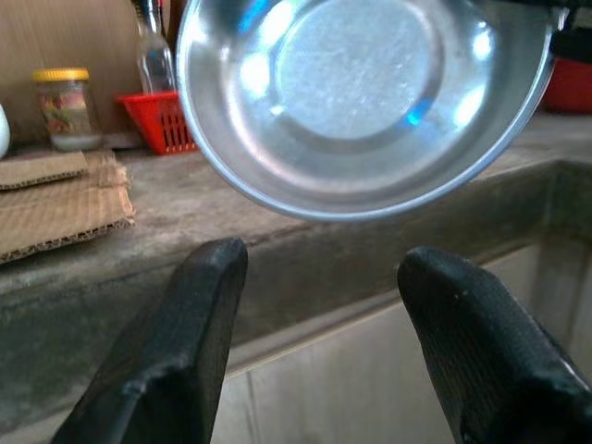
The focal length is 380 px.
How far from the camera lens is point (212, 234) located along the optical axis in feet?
0.783

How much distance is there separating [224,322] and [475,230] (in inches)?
11.86

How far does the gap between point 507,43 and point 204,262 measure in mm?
159

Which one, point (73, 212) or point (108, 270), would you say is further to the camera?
point (73, 212)

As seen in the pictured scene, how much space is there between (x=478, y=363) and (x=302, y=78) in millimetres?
167

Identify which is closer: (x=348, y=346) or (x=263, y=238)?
(x=263, y=238)

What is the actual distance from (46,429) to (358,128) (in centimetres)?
23.9

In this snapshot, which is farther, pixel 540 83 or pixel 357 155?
pixel 357 155

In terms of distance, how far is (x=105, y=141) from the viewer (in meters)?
0.625

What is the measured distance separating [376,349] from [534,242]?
19.6 cm

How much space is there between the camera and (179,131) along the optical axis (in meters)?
0.520

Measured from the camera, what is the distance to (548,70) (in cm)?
14.9

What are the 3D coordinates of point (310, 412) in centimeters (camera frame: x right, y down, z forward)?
(1.1, 15.4, 30.9)

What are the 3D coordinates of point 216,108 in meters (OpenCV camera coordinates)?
(-0.041, -0.059, 0.195)

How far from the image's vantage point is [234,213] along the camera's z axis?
274 millimetres

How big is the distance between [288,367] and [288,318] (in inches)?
1.69

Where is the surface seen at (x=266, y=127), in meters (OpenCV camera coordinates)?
(-0.016, -0.052, 0.204)

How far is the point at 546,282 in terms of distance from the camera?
0.399 metres

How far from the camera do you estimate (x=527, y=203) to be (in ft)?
1.131

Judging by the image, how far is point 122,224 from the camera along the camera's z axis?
22.6cm

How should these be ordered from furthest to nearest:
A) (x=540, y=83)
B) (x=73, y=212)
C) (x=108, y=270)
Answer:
(x=73, y=212) → (x=108, y=270) → (x=540, y=83)

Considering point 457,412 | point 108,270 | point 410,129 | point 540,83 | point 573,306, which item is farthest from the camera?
point 573,306

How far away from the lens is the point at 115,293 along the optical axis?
20.6cm
